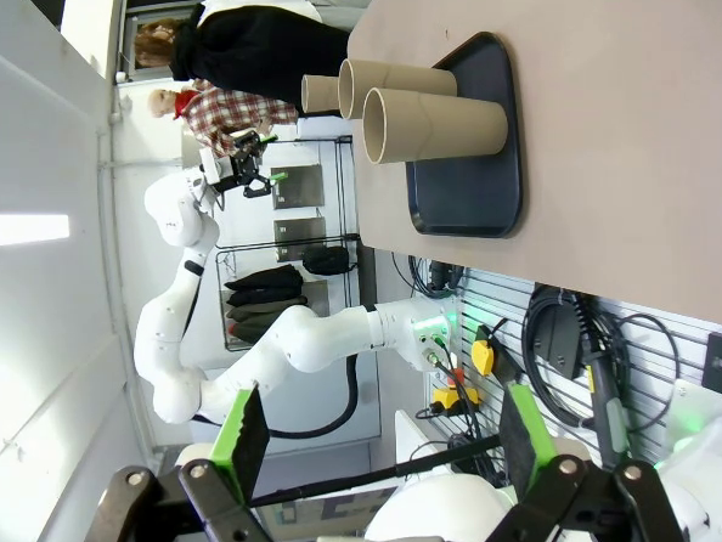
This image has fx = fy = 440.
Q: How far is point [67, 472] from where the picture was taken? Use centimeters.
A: 221.0
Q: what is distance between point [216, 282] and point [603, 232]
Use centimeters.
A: 425.5
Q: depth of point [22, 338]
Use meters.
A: 2.060
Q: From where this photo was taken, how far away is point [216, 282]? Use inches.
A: 168.2
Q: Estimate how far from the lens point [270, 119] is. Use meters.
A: 2.271
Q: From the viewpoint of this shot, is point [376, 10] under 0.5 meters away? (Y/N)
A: N.
